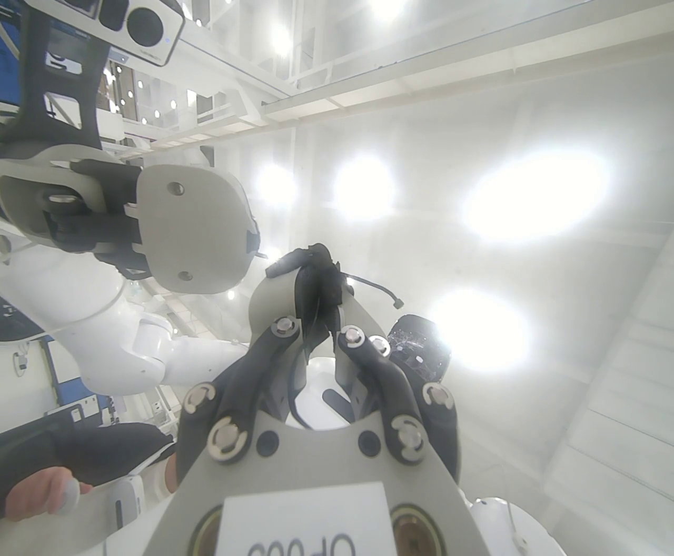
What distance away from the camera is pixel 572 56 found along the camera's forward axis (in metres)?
2.64

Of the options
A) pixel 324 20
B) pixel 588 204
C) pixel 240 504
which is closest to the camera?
pixel 240 504

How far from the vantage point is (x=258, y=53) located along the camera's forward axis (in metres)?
4.55

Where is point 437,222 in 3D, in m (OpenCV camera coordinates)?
(1.812, -0.862, 3.760)

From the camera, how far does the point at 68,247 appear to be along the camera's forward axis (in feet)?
0.34

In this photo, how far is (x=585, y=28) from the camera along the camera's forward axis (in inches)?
91.75

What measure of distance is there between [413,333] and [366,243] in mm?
4026

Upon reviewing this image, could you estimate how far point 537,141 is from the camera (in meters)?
2.94

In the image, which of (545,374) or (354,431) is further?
(545,374)

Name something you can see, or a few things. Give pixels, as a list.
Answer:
- zip tie (379,290)

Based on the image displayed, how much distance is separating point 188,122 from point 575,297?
317.82 inches

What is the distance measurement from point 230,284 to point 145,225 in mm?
42

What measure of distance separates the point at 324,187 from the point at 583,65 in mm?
3645

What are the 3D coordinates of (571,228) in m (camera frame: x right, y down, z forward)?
(3.137, -0.609, 2.978)

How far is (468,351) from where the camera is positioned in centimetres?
402.2

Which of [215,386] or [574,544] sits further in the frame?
[574,544]

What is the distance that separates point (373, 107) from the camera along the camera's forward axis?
4.01 metres

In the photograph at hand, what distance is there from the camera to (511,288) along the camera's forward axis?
347.5 centimetres
